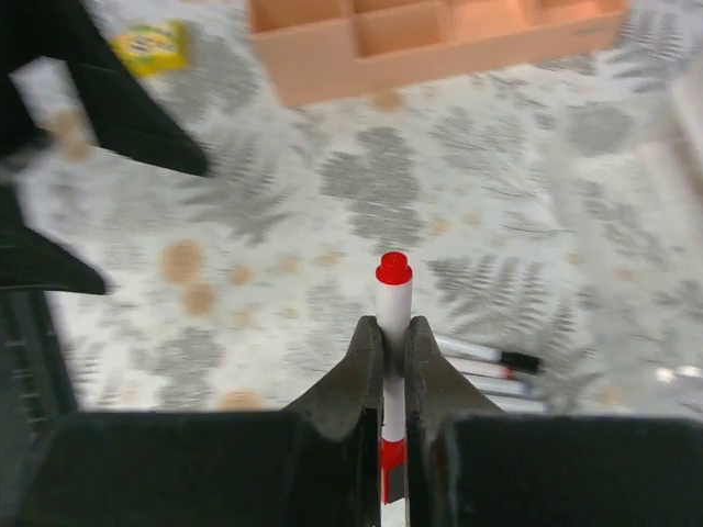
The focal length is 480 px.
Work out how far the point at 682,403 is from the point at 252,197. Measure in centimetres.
38.4 cm

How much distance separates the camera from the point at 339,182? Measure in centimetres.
43.0 cm

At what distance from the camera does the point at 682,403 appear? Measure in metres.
0.316 m

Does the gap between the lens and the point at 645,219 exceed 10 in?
Yes

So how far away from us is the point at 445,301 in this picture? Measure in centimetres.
37.4 cm

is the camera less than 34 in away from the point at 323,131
Yes

